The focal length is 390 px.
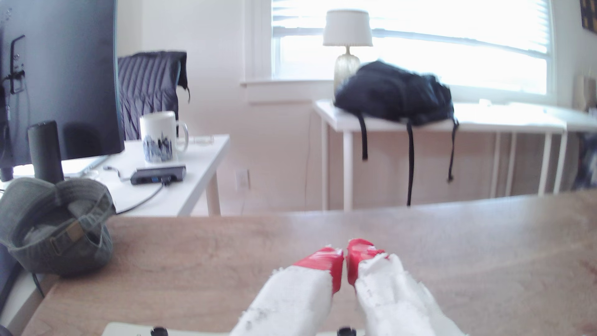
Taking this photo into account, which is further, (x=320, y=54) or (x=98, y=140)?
(x=320, y=54)

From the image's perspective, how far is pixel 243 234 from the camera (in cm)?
48.6

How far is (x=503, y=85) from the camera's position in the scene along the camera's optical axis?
6.918 feet

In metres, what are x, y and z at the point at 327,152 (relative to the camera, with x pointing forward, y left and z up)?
(2.133, -0.079, 0.127)

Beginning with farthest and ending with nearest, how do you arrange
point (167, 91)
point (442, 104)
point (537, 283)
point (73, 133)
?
1. point (442, 104)
2. point (167, 91)
3. point (73, 133)
4. point (537, 283)

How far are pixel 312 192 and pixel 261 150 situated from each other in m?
0.383

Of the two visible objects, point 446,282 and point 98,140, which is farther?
point 98,140

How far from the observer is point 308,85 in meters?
2.016

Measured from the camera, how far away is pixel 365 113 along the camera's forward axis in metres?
1.588

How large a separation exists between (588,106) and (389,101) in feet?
6.045

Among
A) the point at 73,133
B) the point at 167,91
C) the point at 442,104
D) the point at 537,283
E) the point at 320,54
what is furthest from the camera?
the point at 320,54

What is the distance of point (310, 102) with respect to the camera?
2.048m

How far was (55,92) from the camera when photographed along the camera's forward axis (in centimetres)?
55.5

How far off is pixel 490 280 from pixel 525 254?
8.7 centimetres

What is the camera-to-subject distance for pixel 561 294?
12.58 inches

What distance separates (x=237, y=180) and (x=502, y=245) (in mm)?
1826

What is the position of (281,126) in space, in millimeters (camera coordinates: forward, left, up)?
(2071, 174, 268)

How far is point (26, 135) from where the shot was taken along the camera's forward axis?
22.25 inches

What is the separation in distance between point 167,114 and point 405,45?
149.0cm

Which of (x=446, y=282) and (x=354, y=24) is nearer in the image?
(x=446, y=282)

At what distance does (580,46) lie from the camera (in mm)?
2046

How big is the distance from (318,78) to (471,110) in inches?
32.87

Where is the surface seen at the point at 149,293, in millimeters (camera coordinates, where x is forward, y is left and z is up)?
(351, 172, -123)
